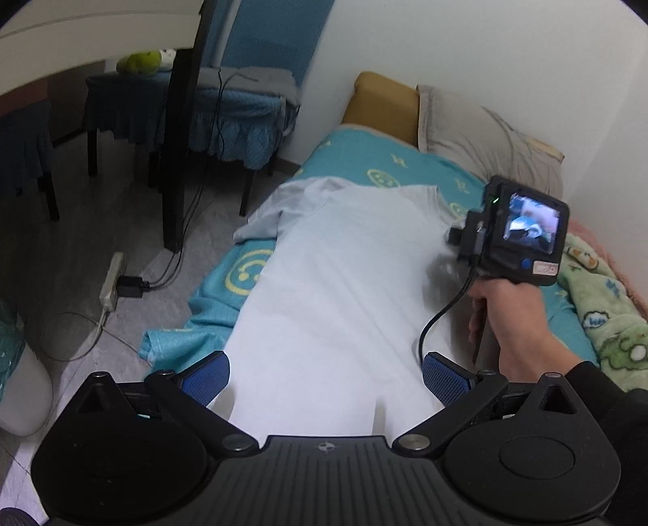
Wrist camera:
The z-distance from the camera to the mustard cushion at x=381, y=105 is 0.898 m.
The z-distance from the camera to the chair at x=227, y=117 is 0.743 m.
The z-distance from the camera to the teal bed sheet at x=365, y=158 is 0.649 m.
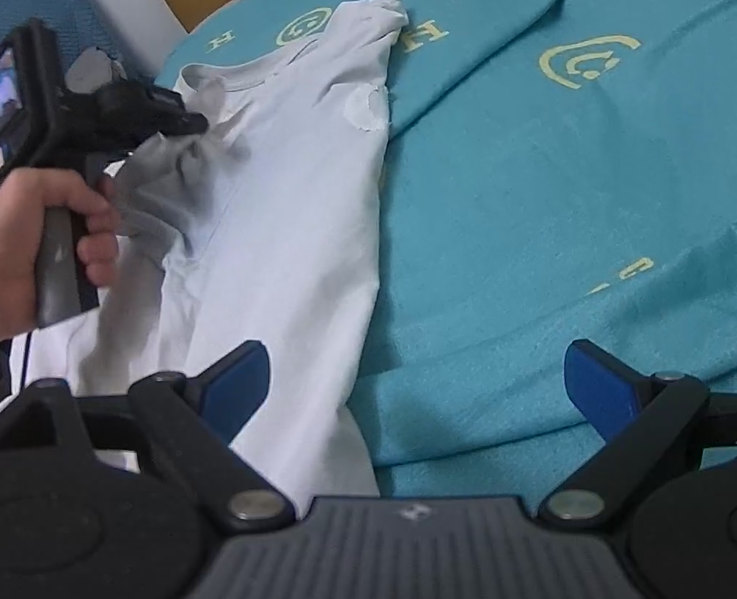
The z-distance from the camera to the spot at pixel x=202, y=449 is 0.072 m.
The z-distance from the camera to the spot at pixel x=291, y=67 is 0.454 m.
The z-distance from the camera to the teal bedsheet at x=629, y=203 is 0.241 m.
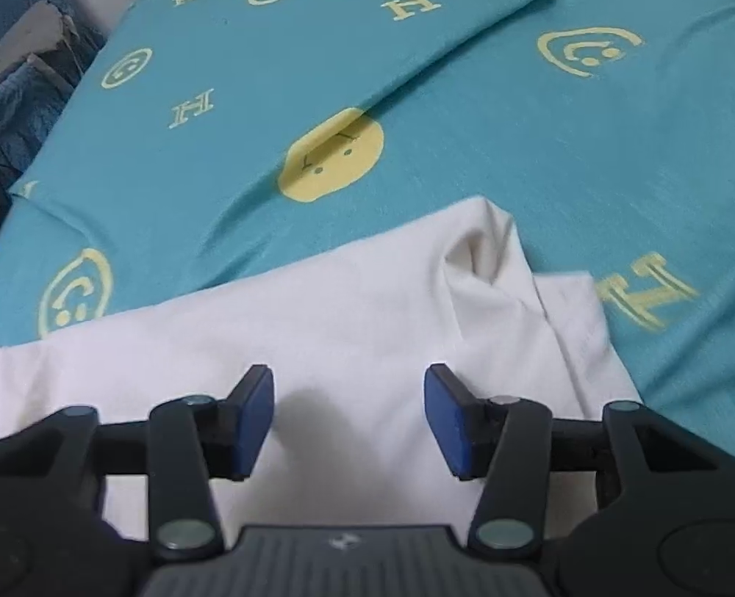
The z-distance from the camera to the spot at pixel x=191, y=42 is 0.527 m.
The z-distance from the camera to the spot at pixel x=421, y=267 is 0.195 m.
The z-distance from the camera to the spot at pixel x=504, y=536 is 0.059 m.
